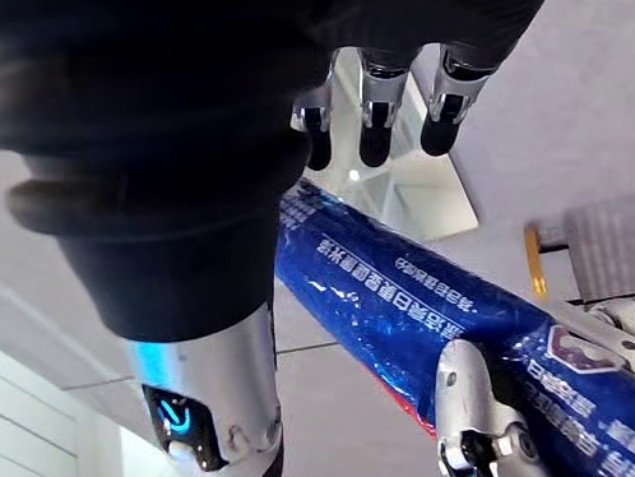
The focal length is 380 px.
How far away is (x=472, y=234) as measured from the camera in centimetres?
57.1

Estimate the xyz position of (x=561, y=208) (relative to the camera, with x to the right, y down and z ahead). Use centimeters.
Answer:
(32.5, -4.0, 50.8)

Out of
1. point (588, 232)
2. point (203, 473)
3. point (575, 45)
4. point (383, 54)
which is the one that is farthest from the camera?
point (588, 232)

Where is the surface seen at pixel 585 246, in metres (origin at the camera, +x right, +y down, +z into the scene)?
(0.380, 0.012, 0.538)

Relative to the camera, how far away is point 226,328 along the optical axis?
0.064m

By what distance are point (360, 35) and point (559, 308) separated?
98mm

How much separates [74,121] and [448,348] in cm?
10.0

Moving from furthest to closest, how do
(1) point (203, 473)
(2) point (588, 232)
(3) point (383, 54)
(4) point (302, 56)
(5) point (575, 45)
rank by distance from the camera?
1. (2) point (588, 232)
2. (5) point (575, 45)
3. (3) point (383, 54)
4. (1) point (203, 473)
5. (4) point (302, 56)

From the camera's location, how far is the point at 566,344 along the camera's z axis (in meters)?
0.102

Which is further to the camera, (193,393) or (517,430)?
(517,430)

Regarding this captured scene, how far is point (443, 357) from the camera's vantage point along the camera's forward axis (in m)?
0.107

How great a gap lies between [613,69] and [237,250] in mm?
491

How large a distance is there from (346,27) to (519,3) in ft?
0.116

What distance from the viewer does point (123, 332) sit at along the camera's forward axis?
63mm

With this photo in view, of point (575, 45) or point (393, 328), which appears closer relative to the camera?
point (393, 328)

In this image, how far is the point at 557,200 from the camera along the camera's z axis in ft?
1.647

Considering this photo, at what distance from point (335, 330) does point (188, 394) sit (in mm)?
76

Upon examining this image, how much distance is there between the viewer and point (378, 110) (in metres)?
0.162

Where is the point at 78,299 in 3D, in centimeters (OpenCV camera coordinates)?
(-45.3, 11.5, 74.1)

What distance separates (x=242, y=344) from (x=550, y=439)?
84 mm

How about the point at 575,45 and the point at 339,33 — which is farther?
the point at 575,45

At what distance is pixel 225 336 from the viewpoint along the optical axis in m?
0.064

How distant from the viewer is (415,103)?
0.463 meters
